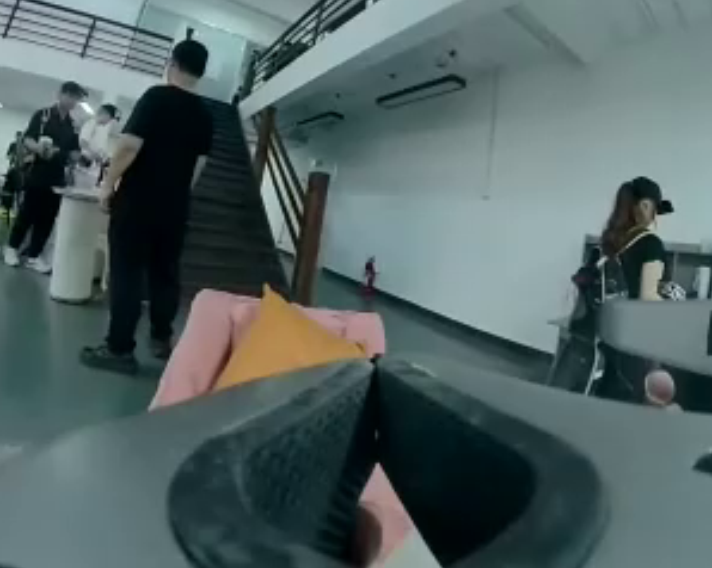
### The pink armchair at (199, 347) or the surface at (479, 196), which one's closer?
the pink armchair at (199, 347)

### How far back from the lens is the surface at (228, 134)?
approx. 5.1 m

### The surface at (328, 22) is how far from the camera?
approx. 3.7 m

